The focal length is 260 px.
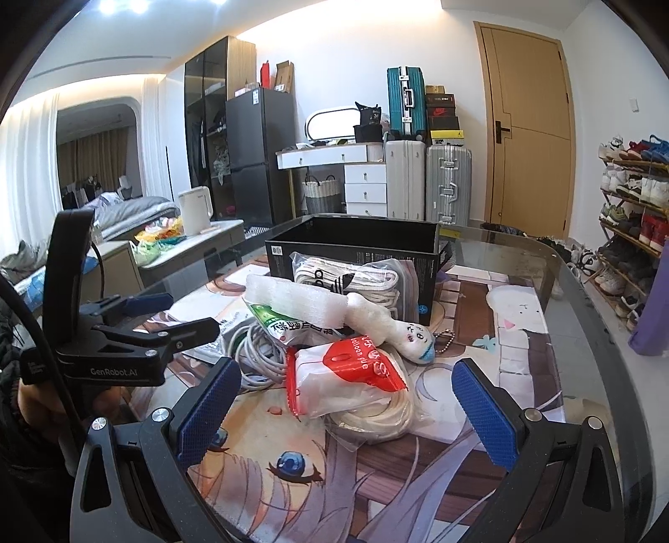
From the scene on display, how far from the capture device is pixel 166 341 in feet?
0.423

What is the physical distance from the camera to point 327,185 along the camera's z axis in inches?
82.48

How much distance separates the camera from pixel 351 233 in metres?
0.336

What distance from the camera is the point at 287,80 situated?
199.3 cm

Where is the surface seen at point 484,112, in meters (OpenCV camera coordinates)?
(1.226, -1.574, 1.637)

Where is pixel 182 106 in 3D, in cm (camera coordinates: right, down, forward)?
(-201.7, -224.6, 203.8)

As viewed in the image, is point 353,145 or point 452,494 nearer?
point 452,494

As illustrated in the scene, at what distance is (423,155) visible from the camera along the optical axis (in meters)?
1.669

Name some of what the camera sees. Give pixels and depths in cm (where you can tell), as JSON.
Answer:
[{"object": "bagged white coil", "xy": [376, 414], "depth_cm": 13.9}, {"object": "black box", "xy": [356, 247]}]

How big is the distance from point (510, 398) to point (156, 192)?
4.037 m

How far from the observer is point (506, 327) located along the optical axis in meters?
0.229

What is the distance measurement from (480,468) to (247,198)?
2.685m

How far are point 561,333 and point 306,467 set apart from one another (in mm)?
280

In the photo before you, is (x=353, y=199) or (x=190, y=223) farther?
(x=353, y=199)

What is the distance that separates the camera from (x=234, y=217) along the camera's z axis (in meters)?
2.632

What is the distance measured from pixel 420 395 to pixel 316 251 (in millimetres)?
156

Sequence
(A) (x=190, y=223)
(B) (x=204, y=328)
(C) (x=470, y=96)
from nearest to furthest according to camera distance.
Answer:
1. (B) (x=204, y=328)
2. (A) (x=190, y=223)
3. (C) (x=470, y=96)

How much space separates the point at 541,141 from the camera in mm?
1536
